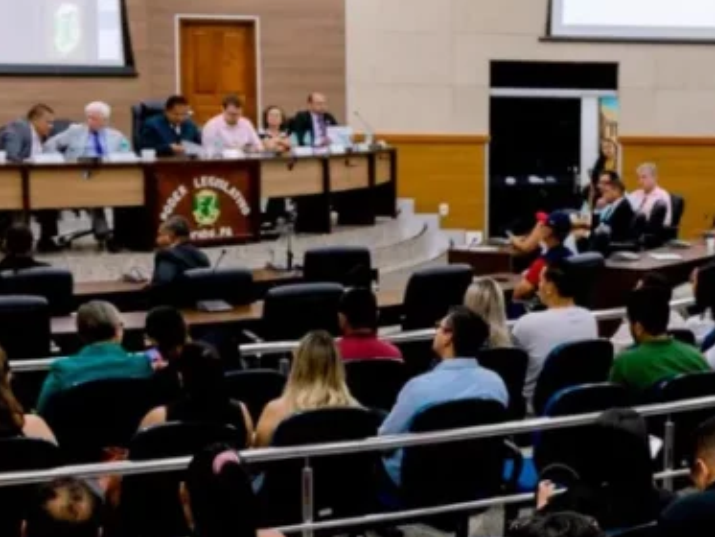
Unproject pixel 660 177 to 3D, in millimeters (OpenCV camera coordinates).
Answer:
(3545, -1068, 16608)

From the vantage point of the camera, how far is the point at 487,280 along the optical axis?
22.4 feet

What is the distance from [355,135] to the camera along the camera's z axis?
1407 cm

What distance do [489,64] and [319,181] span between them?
4296 mm

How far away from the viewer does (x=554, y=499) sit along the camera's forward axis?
144 inches

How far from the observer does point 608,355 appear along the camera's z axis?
6464 mm

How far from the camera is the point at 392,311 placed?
29.8 feet

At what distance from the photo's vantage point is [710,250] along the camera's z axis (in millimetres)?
11576

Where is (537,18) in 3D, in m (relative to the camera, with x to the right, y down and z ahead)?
(2.07, -2.87, 16.42)

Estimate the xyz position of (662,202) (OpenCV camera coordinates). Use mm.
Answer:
(2710, -589, 12611)

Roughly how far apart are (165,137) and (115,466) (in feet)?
29.4

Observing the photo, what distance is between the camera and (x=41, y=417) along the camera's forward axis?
5710 mm

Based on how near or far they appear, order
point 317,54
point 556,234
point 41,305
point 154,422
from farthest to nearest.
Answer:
point 317,54
point 556,234
point 41,305
point 154,422

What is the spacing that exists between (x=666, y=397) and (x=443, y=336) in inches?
36.8

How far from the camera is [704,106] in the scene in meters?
16.5

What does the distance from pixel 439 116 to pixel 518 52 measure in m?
1.16

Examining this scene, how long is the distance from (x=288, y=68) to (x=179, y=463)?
1259 cm

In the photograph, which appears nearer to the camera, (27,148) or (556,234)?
(556,234)

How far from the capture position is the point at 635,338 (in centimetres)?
598

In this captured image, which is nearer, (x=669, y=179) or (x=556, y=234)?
(x=556, y=234)

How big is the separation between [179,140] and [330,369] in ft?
26.2

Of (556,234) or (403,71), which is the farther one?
(403,71)

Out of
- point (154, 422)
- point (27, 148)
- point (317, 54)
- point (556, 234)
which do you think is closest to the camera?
point (154, 422)
